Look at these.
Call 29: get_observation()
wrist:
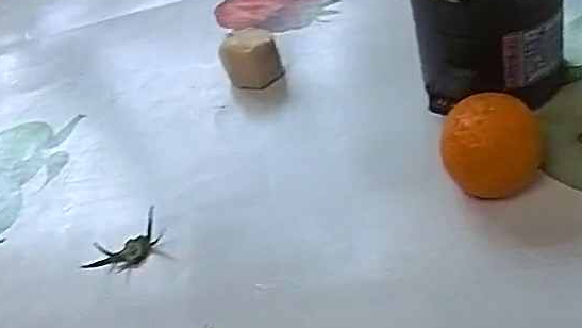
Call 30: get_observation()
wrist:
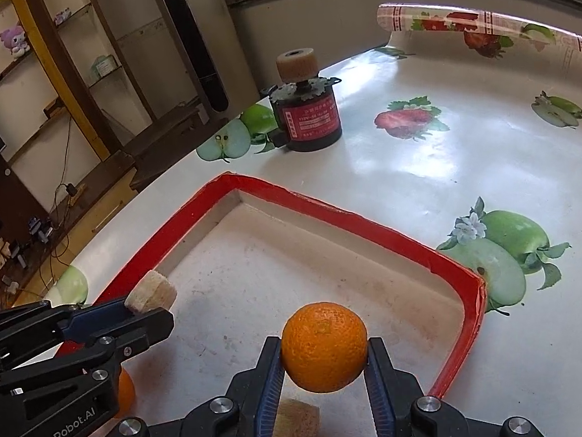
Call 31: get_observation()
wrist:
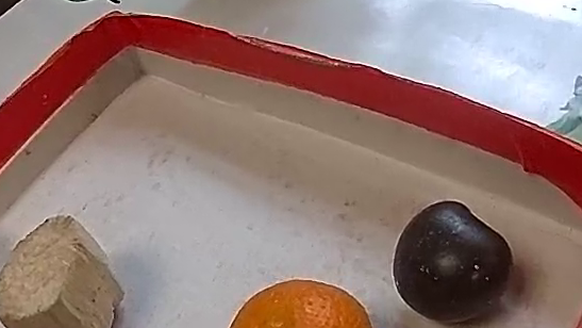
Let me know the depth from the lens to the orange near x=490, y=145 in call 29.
20.2cm
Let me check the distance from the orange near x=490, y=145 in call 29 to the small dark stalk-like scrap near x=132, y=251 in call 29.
13.0cm
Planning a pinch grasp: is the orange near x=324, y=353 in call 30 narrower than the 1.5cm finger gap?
no
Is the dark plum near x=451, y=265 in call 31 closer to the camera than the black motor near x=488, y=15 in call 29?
yes
